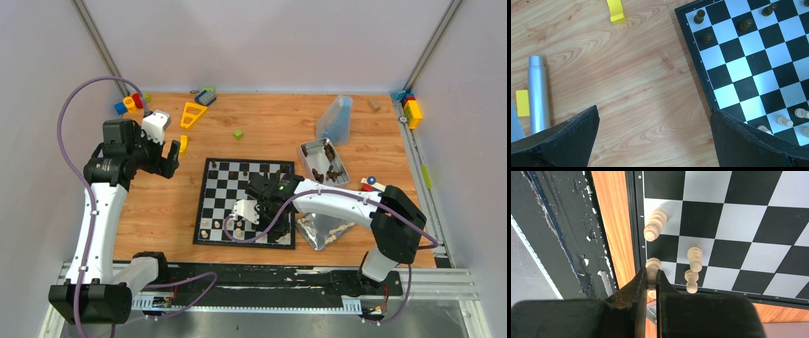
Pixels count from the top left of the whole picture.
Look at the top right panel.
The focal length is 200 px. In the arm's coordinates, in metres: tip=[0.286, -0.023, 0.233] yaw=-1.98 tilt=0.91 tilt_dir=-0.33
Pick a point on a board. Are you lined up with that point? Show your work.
Board: at (773, 59)
Going straight down, the gripper lands at: (667, 98)
Error right in the picture ≈ 0.184 m
Error up in the picture ≈ 0.072 m
Picture right, in the arm's axes = (cos(yaw), sin(yaw)) = (cos(-1.98), sin(-1.98)) = (-0.398, -0.917)
Picture up, in the arm's axes = (-sin(yaw), cos(yaw)) = (0.917, -0.398)
Move = error right × picture right + error up × picture up = 0.184 × (-0.398, -0.917) + 0.072 × (0.917, -0.398) = (-0.007, -0.197) m
Goal = tip + move = (0.286, -0.023) + (-0.007, -0.197) = (0.279, -0.220) m
Length of the move = √((-0.007)² + (-0.197)²) = 0.197 m
Lined up (within 0.02 m)? 0.197 ≥ 0.02, so no
